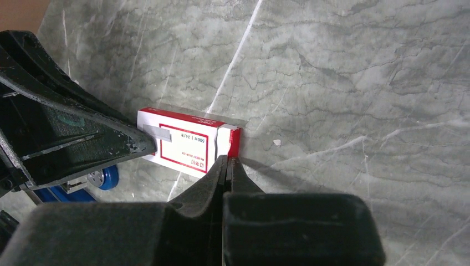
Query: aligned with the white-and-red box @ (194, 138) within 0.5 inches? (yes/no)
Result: No.
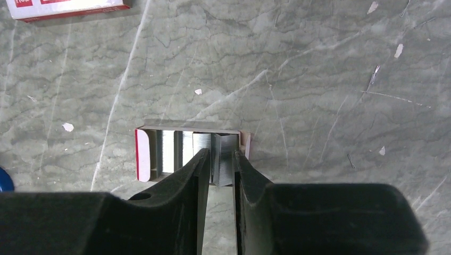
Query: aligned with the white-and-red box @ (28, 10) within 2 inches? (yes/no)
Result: No.
